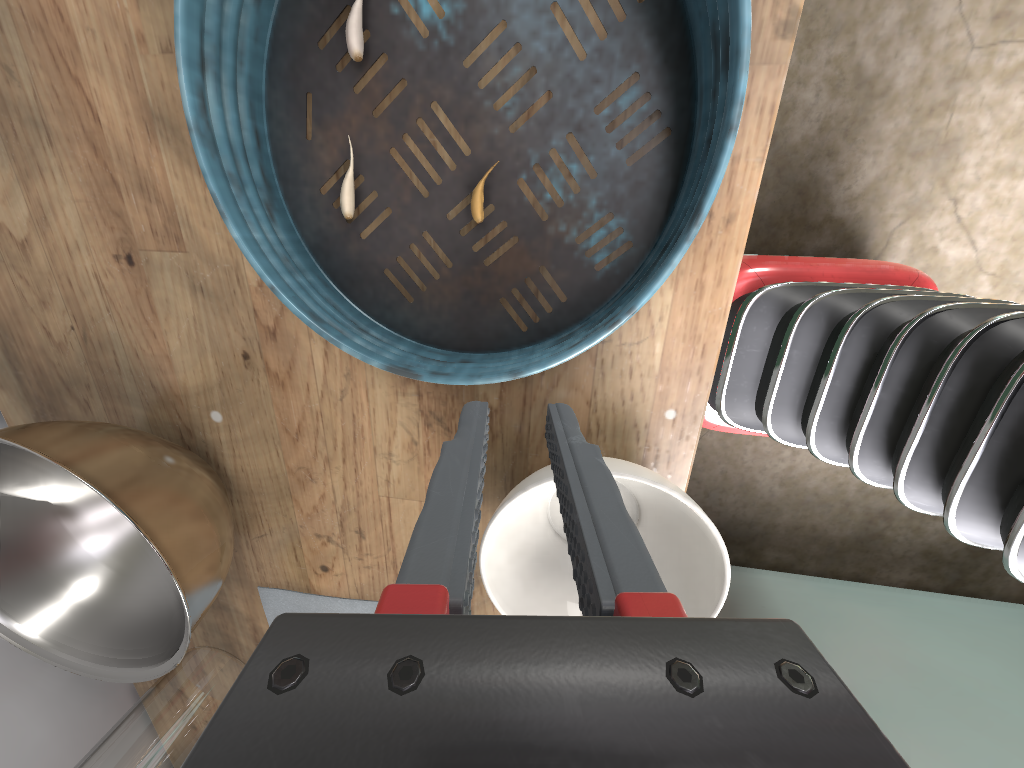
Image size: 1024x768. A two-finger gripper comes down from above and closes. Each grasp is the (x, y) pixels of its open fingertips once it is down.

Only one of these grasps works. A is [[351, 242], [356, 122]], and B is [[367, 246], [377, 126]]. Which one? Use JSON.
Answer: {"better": "A", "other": "slips"}

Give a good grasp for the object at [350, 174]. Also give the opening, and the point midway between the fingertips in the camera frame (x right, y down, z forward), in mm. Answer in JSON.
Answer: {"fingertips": [[334, 190], [371, 189]], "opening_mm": 25, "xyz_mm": [-100, -122, 230]}

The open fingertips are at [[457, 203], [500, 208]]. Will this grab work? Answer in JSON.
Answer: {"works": true}

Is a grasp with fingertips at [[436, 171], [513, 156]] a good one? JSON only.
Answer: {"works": false, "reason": "slips"}

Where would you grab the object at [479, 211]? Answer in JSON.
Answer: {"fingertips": [[443, 210], [518, 196]]}

